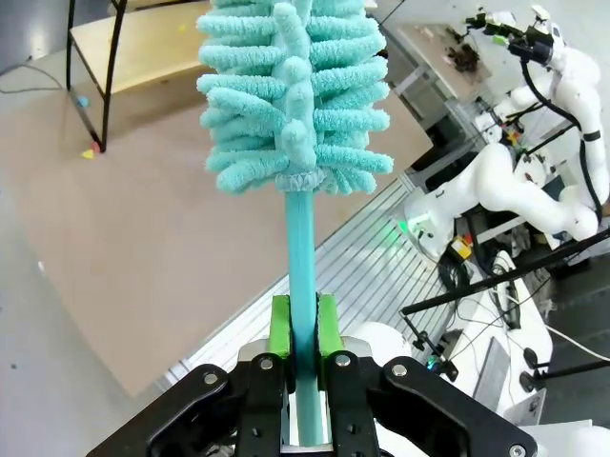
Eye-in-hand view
quick check: the point at (382,107) or the point at (328,166) closer to cam? point at (328,166)
The point at (382,107) and the teal duster near (291,86): distance, in cm? Roughly is fine. 111
Please determine how far apart the point at (359,441) and the point at (106,208) are. (in cm) Roughly is fine. 61
